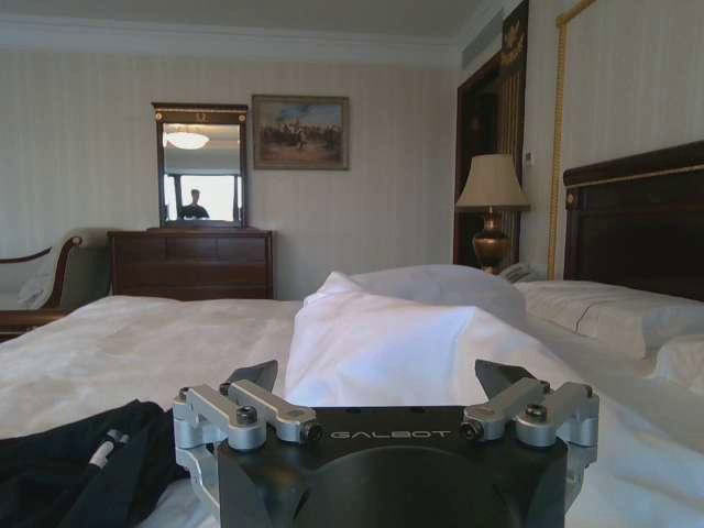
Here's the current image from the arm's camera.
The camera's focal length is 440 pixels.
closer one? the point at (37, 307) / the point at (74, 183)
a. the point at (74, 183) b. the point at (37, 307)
b.
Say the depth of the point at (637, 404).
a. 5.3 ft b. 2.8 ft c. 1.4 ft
b.
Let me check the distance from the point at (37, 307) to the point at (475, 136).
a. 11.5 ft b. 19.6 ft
a.
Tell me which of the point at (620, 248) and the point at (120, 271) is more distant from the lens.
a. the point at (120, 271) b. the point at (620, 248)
a.
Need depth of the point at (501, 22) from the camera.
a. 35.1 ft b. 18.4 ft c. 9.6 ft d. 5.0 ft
c.
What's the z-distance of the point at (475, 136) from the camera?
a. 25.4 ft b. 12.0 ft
b.
